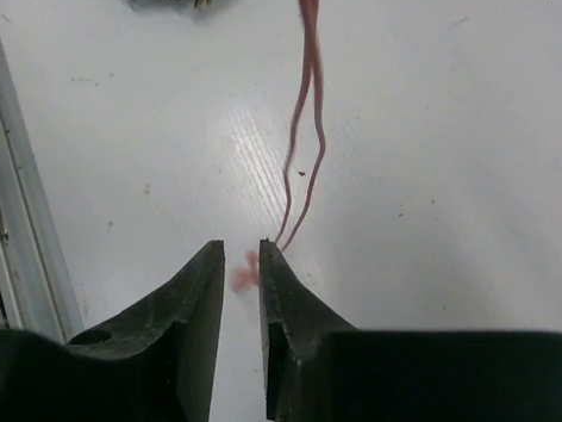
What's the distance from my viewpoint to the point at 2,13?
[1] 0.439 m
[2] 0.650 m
1
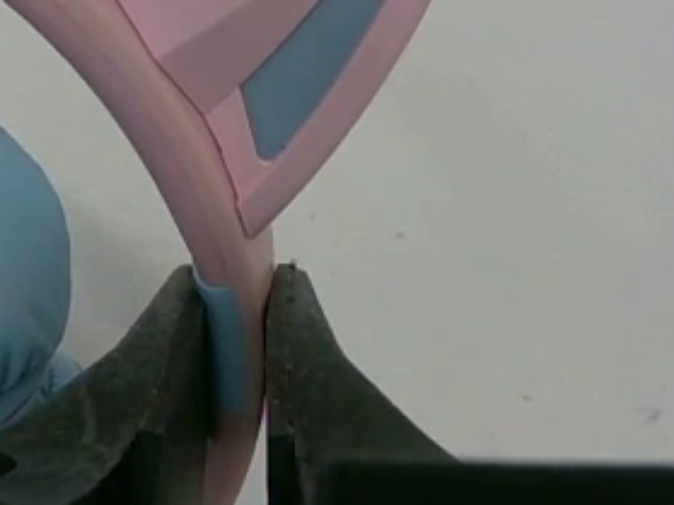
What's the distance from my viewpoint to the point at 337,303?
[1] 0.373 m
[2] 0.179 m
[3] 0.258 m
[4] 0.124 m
1
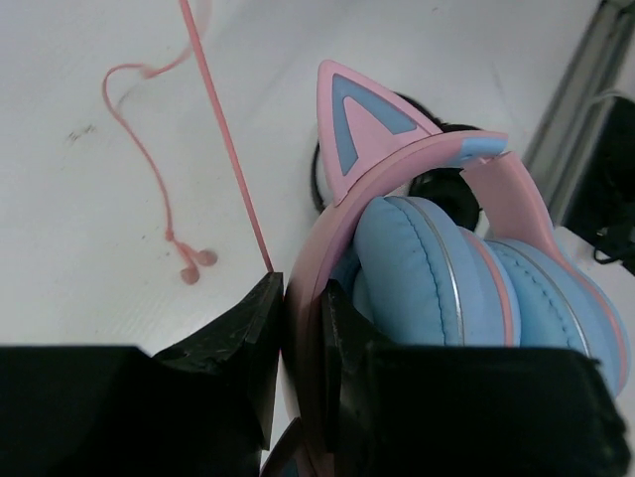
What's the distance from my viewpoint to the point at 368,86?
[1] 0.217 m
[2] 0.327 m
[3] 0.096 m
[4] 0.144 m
4
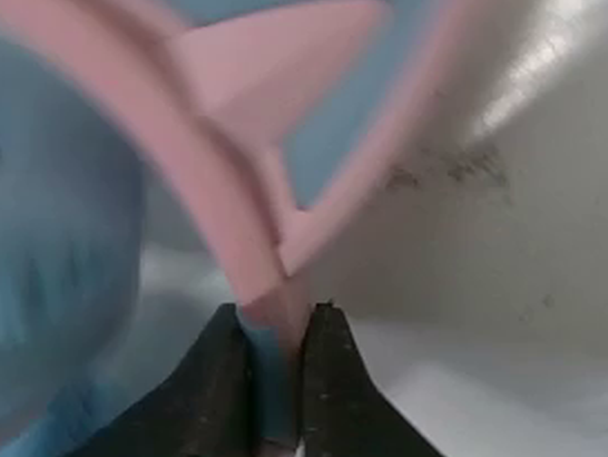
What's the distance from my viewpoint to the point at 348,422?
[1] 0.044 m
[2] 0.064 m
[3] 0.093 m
3
